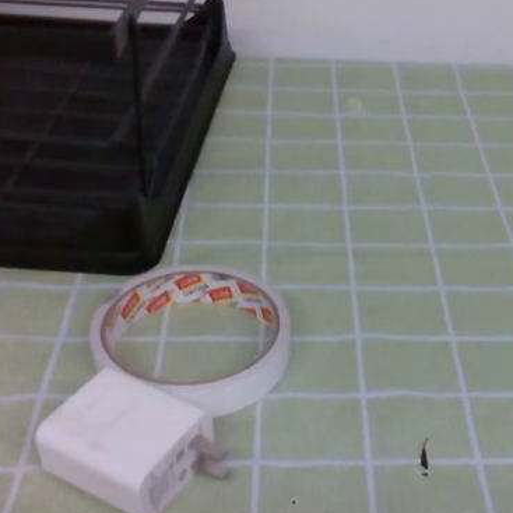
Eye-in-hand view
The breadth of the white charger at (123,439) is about 2.4 inches.
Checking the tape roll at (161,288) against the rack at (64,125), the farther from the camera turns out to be the rack.
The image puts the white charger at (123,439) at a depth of 13.4 inches.
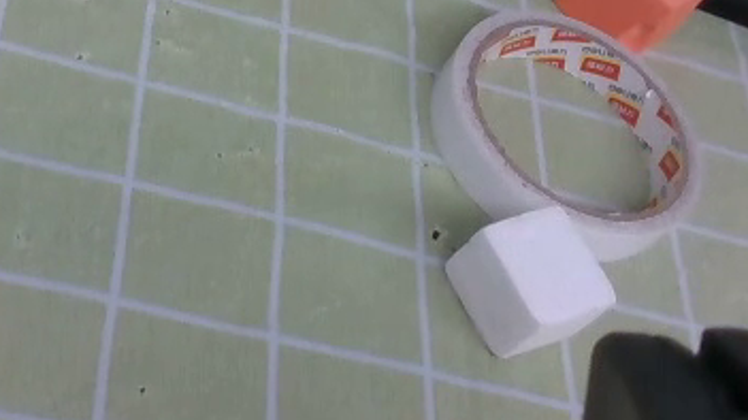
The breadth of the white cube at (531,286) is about 1.6 inches.
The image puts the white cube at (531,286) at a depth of 15.1 inches.
